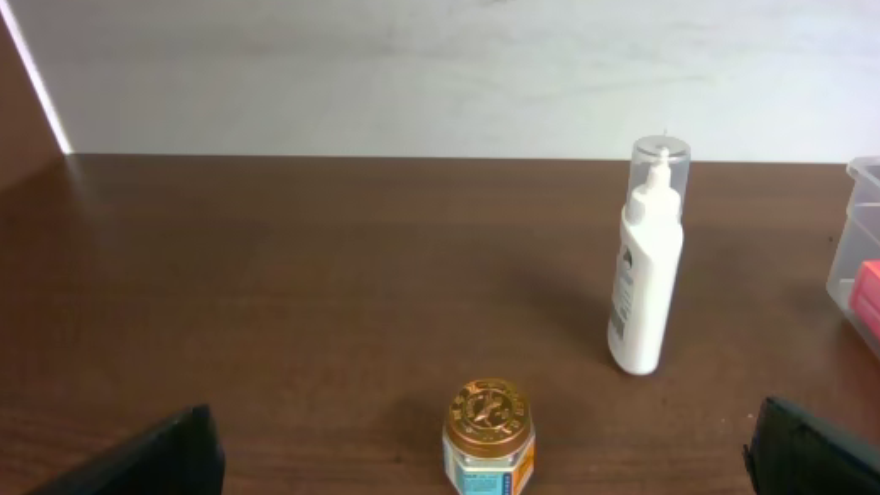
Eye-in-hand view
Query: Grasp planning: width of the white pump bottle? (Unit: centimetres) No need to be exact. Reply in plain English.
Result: From the image, the width of the white pump bottle is estimated at 3 cm.
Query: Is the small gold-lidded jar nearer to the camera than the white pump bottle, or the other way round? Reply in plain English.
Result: In this photo, of the white pump bottle and the small gold-lidded jar, the one closer to the camera is the small gold-lidded jar.
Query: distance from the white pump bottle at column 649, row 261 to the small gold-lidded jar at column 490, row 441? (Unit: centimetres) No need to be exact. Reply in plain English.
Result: Measured in 3D, the distance from the white pump bottle to the small gold-lidded jar is 13 cm.
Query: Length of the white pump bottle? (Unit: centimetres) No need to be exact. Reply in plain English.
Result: Physically, the white pump bottle is about 15 cm in length.
